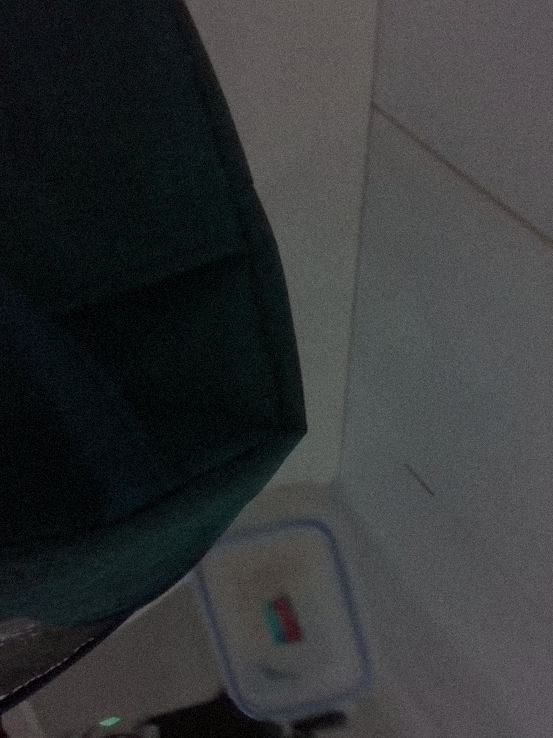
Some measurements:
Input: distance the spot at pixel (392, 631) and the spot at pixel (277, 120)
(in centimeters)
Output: 82.9
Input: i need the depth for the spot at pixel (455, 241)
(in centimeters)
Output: 46.4
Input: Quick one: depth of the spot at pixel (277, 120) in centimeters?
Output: 42.5
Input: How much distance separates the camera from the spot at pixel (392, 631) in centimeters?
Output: 103.2
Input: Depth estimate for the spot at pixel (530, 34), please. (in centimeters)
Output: 33.5
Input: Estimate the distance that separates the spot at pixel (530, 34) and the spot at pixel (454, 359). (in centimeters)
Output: 25.1
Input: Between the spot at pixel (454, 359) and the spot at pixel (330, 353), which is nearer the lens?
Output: spot at pixel (454, 359)
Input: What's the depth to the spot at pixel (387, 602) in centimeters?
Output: 98.3
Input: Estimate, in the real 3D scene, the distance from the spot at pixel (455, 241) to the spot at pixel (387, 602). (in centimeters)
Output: 66.5
